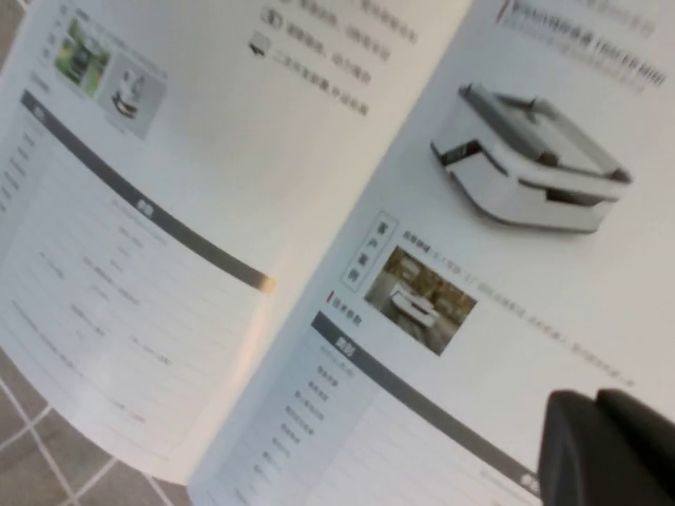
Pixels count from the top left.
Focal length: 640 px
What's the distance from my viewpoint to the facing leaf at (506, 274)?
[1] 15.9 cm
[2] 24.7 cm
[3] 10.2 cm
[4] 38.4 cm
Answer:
2
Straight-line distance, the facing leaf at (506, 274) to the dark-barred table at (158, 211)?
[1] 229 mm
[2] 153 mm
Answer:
2
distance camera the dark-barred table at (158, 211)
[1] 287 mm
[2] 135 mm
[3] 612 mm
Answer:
1
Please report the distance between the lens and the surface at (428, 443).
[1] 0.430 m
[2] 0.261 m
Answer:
2
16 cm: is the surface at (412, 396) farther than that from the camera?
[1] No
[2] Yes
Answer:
2
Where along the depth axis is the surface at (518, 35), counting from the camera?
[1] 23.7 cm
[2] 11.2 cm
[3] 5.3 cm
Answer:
1
